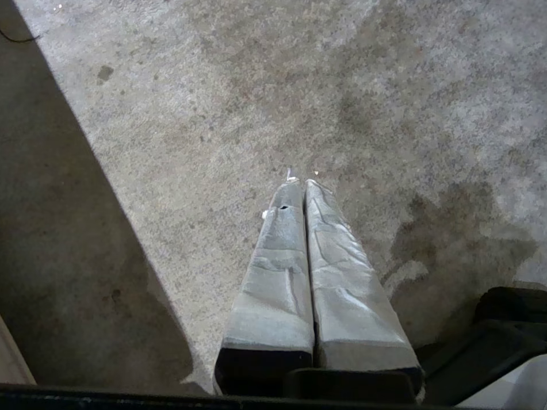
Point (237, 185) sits 54.6 cm from the camera.
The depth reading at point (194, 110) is 54.0 cm.
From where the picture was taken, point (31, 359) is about 55.6 cm away.
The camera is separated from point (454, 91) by 54.0 cm.
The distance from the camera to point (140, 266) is 55.2 cm.
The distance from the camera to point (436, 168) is 54.7 cm.
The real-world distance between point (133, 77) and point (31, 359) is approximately 45.7 cm.
